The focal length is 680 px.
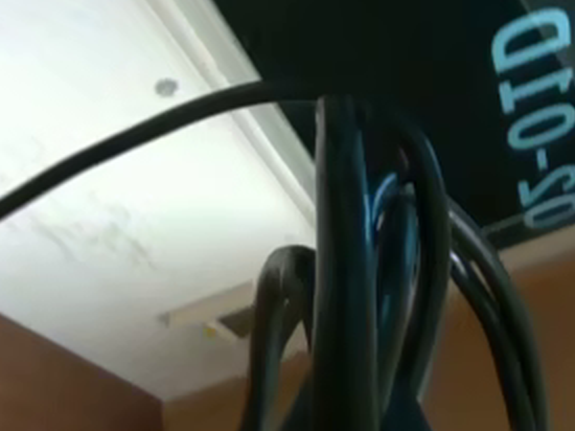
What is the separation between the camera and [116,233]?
73.5 cm

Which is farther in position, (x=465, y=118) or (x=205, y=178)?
(x=465, y=118)

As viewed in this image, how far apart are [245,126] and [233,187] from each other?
8.3cm

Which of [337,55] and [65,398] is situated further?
[65,398]

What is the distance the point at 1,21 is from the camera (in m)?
0.510

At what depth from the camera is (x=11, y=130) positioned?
597 millimetres

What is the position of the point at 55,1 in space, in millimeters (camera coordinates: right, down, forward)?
(-166, -156, 502)

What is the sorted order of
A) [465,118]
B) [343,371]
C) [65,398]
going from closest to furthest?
[343,371] → [465,118] → [65,398]

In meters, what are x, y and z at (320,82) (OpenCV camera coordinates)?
(0.035, -0.134, 0.676)

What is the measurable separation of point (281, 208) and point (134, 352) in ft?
1.115

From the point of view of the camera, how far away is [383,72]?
67.7 cm

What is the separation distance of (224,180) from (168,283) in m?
0.190

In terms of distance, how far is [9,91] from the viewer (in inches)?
22.10

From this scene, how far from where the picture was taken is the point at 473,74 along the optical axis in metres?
0.697

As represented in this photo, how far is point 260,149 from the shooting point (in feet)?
2.219

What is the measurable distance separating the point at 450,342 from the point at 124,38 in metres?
0.650

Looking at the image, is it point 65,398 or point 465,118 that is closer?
point 465,118

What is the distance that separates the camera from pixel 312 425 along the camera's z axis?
0.072m

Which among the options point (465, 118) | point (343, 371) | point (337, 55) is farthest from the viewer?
point (465, 118)

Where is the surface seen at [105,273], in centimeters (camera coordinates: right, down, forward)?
(-20.0, 6.2, 79.1)

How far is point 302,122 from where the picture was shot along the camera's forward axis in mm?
722

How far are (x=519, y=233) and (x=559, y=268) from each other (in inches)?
3.02

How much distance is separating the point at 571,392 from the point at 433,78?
476 millimetres
